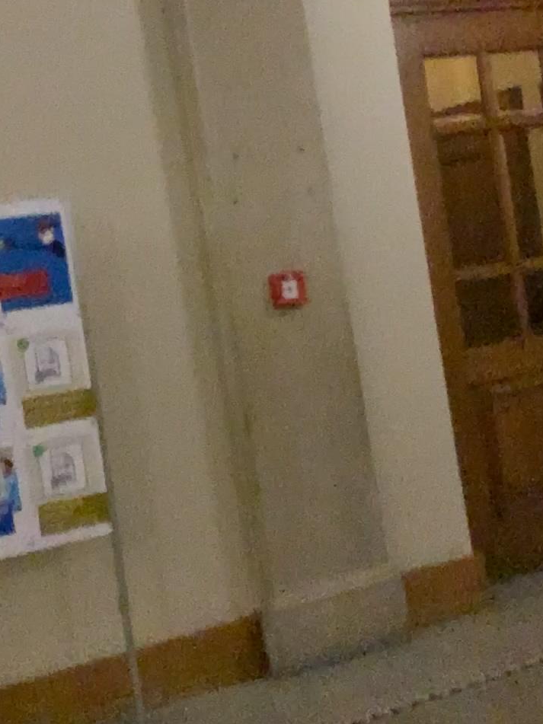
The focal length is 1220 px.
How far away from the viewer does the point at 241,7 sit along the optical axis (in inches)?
191

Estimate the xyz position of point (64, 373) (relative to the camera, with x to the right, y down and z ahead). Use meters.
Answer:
(-0.73, 0.04, 4.29)

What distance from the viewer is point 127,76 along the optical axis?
4.77m

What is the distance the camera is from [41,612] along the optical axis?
14.8 feet

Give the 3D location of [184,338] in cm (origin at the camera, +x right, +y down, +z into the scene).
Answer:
(-34, -9, 483)

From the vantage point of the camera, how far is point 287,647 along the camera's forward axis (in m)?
4.87

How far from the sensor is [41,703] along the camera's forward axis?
4.50 m

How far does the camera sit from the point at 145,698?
4663 mm

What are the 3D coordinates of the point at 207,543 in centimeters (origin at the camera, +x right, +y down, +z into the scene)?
(-25, 72, 489)

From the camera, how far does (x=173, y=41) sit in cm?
480

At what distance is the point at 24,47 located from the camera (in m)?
4.55

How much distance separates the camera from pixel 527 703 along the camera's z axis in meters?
4.13
